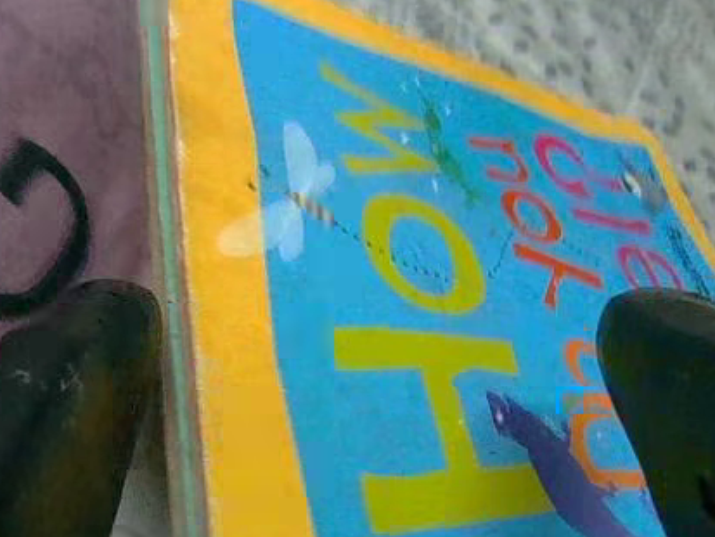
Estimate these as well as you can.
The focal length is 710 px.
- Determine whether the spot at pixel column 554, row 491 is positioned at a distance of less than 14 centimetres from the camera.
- Yes
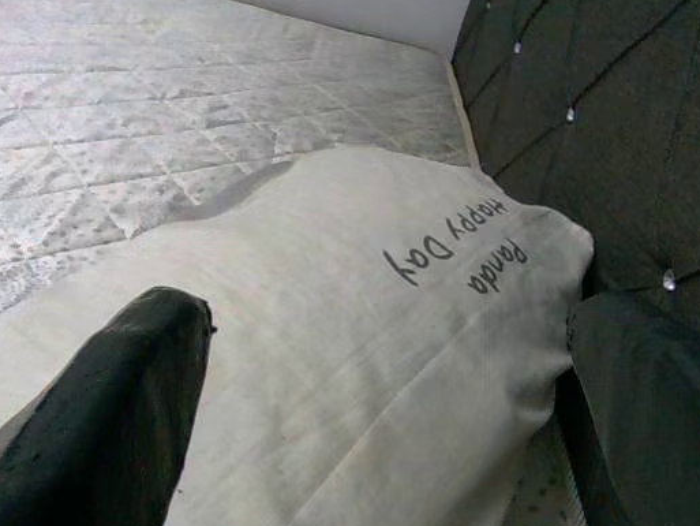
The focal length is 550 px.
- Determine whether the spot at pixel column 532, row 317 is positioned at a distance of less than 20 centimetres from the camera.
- No
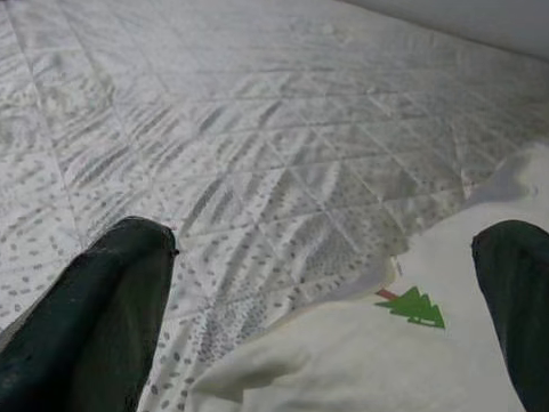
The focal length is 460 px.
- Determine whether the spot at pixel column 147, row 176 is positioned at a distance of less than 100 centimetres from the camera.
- Yes
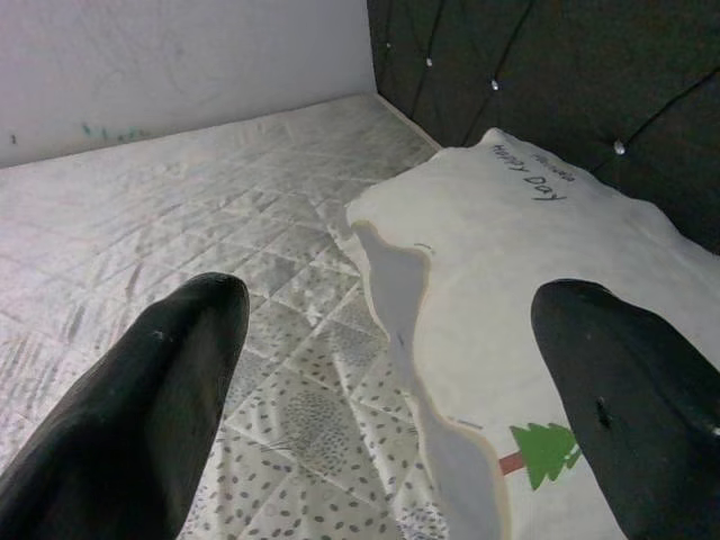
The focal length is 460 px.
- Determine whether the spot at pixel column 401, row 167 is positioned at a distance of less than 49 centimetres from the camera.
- No
